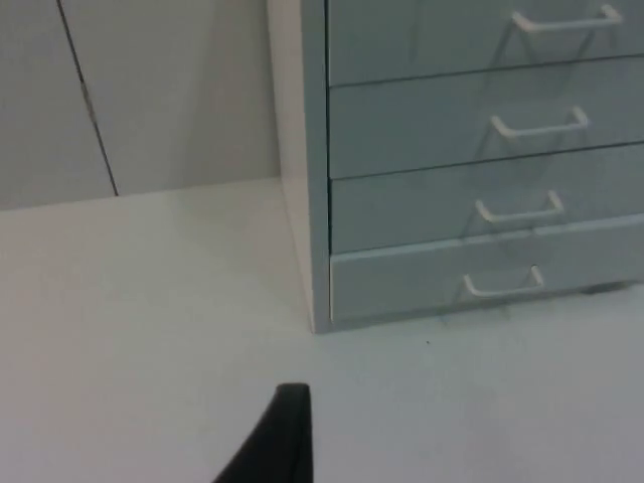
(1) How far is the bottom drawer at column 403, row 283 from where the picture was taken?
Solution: 54.5 cm.
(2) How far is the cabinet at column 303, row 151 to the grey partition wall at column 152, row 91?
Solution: 28.3 cm.
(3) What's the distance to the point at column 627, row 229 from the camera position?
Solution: 55.3 cm.
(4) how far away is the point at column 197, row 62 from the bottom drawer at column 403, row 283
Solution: 32.2 cm.
